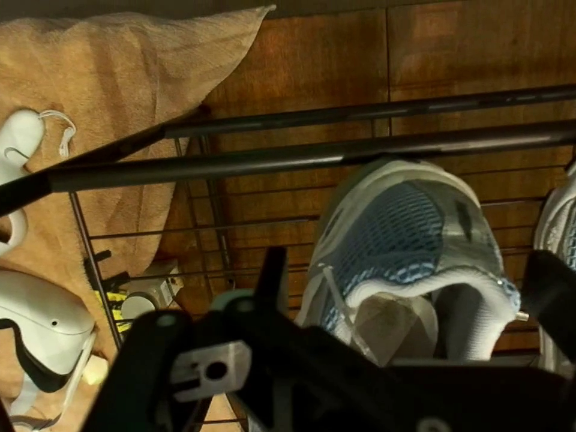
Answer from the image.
I'm trying to figure out how much farther back the point at (40, 144) is than the point at (553, 95). Any idea?
=> approximately 8.2 in
I'm trying to figure out how much farther back the point at (360, 18) is than the grey sneaker @ (396, 233). Any idea?
=> approximately 12.9 in
I'm trying to figure out how much farther back the point at (110, 274) is than the point at (324, 334). Any idea?
=> approximately 21.7 in
I'm trying to figure out how much farther back the point at (34, 410) is than the point at (543, 297). Any idea?
=> approximately 23.3 in
What is the direct line distance between the point at (553, 95) and the grey sneaker @ (396, 233)?
=> approximately 11.7 in
how far apart the point at (34, 410) and the point at (324, 334)
=> approximately 31.8 in
